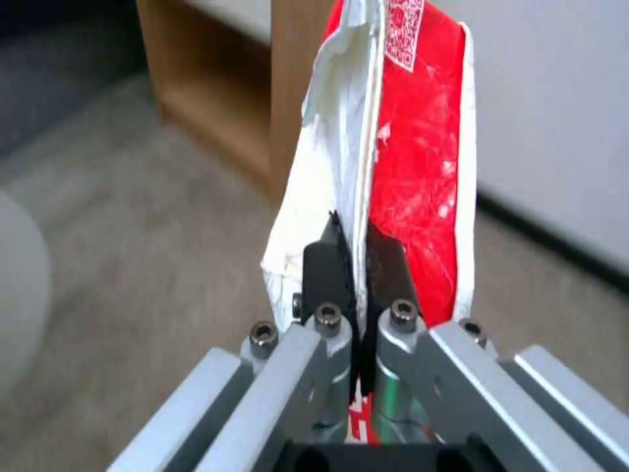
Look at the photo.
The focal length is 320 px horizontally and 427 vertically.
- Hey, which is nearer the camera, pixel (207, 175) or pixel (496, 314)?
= pixel (496, 314)
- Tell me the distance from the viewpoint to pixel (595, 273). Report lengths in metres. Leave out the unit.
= 0.682
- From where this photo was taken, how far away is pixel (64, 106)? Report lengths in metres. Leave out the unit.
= 0.789
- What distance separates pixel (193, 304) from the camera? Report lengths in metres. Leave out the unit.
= 0.544
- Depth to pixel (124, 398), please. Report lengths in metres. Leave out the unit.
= 0.450
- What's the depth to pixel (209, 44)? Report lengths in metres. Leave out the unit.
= 0.870
